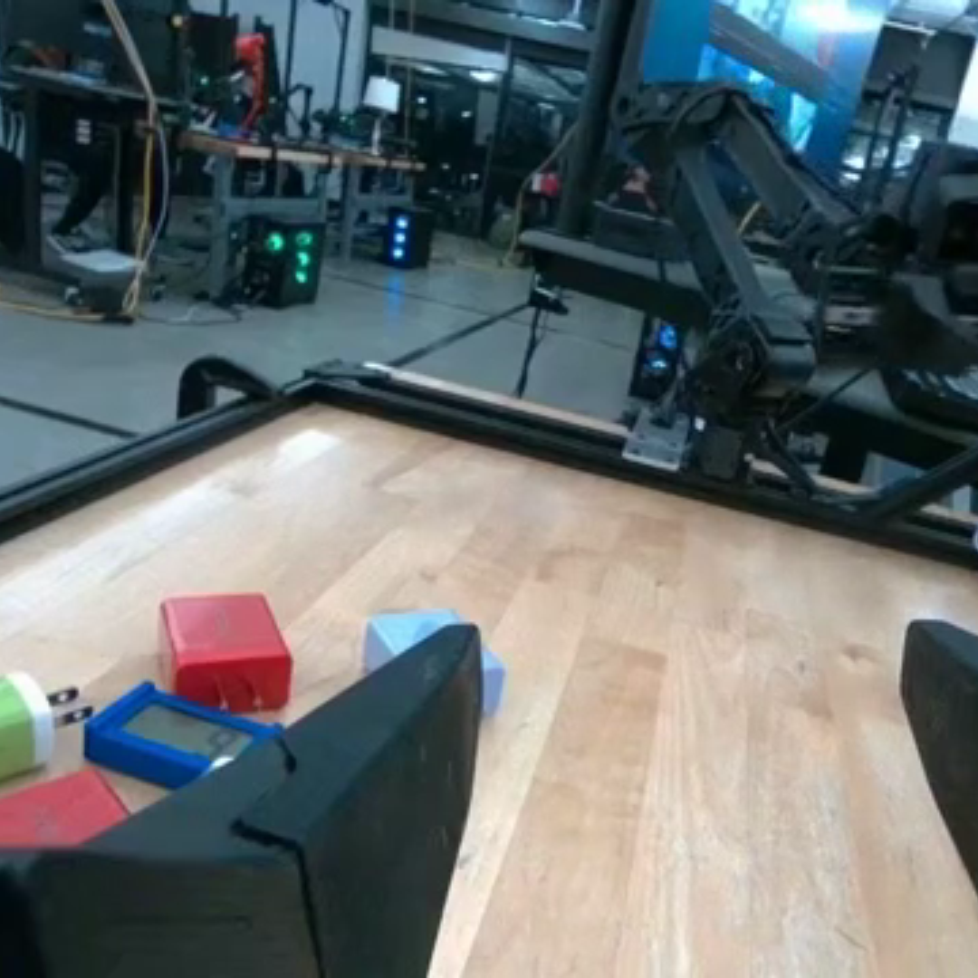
Q1. Tell me the distance from the camera to the red block at 224,647. In mm, please. Just the number.
A1. 366

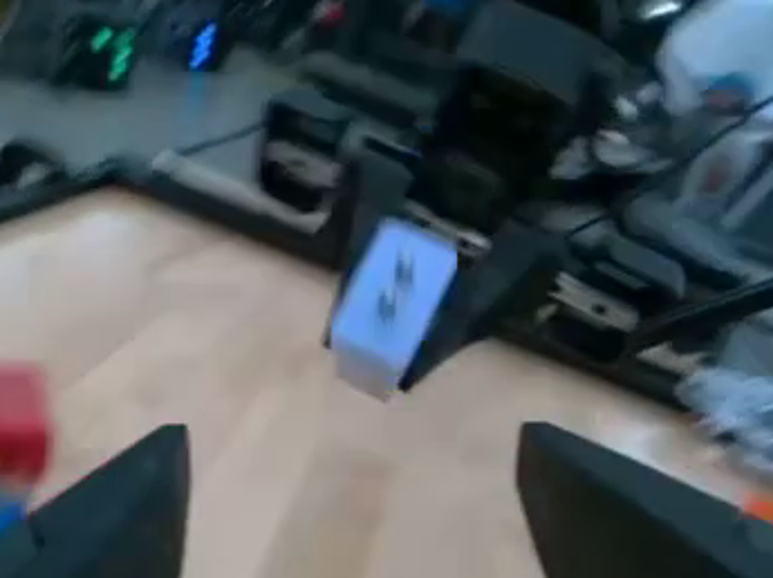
Q2. Tell me the distance from the camera to the blue block at 395,317. In mm, please. Just the number.
A2. 206

